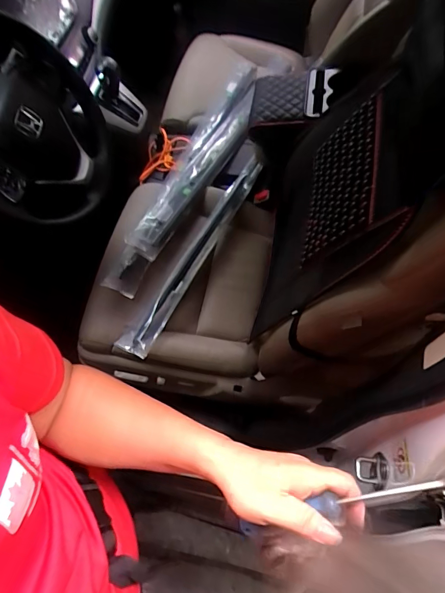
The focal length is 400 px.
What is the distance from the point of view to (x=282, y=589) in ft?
4.091

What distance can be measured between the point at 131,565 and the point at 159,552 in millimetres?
996

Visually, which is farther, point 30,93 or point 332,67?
point 332,67

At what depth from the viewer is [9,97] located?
66.4 centimetres

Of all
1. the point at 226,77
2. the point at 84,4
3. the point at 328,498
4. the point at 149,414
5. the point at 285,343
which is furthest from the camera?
the point at 226,77

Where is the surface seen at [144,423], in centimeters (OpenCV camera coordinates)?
(-8.1, 13.2, 41.2)

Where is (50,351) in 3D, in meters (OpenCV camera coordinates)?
(-0.174, 0.055, 0.401)

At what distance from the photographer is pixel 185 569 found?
125.6 cm

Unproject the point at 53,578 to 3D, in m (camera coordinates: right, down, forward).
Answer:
(-0.146, 0.243, 0.342)

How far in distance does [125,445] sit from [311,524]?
0.640 feet

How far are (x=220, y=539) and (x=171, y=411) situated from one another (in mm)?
1114

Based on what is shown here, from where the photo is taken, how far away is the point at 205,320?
93.8 centimetres

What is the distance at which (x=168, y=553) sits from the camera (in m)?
1.272

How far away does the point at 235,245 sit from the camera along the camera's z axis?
1.025m

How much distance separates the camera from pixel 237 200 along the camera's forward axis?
1.029 meters

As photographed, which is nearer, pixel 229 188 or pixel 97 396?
pixel 97 396

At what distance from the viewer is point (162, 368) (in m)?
0.872

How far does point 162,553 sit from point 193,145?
1258mm

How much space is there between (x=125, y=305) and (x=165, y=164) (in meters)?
0.446

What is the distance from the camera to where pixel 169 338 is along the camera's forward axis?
86.3cm

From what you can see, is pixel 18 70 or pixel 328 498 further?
pixel 18 70

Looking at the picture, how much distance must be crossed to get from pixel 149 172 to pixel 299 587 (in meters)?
1.341

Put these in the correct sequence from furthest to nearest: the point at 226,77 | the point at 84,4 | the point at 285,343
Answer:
1. the point at 226,77
2. the point at 84,4
3. the point at 285,343
